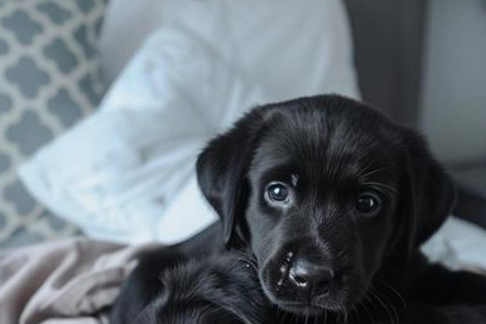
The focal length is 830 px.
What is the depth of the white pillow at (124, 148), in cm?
76.7
